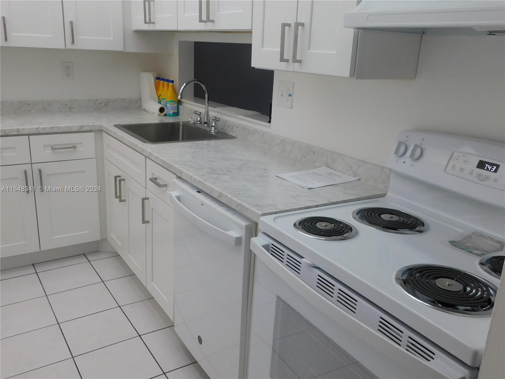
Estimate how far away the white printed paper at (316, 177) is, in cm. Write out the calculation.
Edges: (275, 175), (358, 179)
Actual span ≈ 33.5 cm
Span in the image = sqrt((358 - 275)^2 + (179 - 175)^2) = 83 px
Focal length ≈ 430 px
Depth = focal length * actual span / span in the image = 430 * 33.5 / 83 = 173.6 cm
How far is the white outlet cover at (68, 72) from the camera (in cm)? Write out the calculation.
Edges: (67, 61), (68, 80)
Actual span ≈ 13.0 cm
Span in the image = sqrt((68 - 67)^2 + (80 - 61)^2) = 19 px
Depth = focal length * actual span / span in the image = 430 * 13.0 / 19 = 294.2 cm
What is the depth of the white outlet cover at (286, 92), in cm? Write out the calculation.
Edges: (286, 81), (283, 107)
Actual span ≈ 13.0 cm
Span in the image = sqrt((286 - 283)^2 + (107 - 81)^2) = 26 px
Depth = focal length * actual span / span in the image = 430 * 13.0 / 26 = 215.0 cm
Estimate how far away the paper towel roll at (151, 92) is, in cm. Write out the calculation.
Edges: (141, 72), (156, 115)
Actual span ≈ 34.3 cm
Span in the image = sqrt((156 - 141)^2 + (115 - 72)^2) = 46 px
Depth = focal length * actual span / span in the image = 430 * 34.3 / 46 = 320.6 cm
